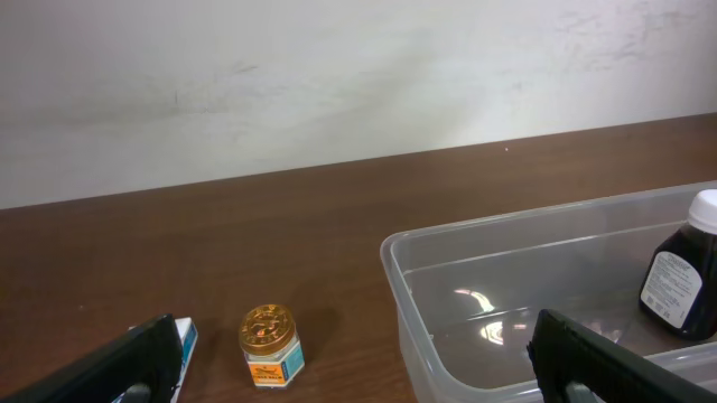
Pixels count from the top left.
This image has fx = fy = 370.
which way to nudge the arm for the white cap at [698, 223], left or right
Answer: right
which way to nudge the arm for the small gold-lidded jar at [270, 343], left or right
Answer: left
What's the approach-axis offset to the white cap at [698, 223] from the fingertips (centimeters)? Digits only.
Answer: 14.7
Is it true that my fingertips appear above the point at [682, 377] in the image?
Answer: yes
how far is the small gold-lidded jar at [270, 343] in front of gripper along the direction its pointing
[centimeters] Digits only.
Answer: 10.8
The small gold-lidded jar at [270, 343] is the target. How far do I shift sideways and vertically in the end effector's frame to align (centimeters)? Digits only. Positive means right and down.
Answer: [-6.0, 12.1]
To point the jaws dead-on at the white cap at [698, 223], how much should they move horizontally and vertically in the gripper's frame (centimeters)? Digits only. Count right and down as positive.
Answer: [23.5, 5.0]
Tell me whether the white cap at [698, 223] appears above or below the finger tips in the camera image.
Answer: above
